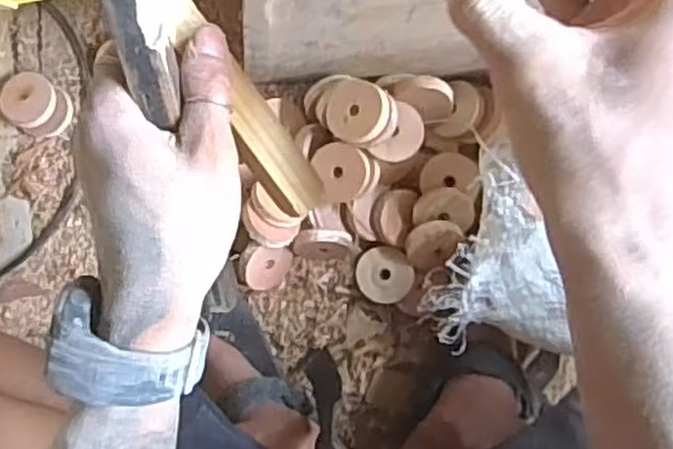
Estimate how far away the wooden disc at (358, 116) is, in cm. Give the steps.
Endpoints: (323, 112), (394, 112)
Physical size ≈ 5.8 cm
Apparent size = 394 − 323 = 71 px
Focal length ≈ 730 px
Depth = focal length × physical size / apparent size = 730 × 5.8 / 71 = 59.6 cm
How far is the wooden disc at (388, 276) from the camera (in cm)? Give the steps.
Endpoints: (353, 276), (415, 276)
Physical size ≈ 5.5 cm
Apparent size = 415 − 353 = 62 px
Depth = focal length × physical size / apparent size = 730 × 5.5 / 62 = 64.8 cm
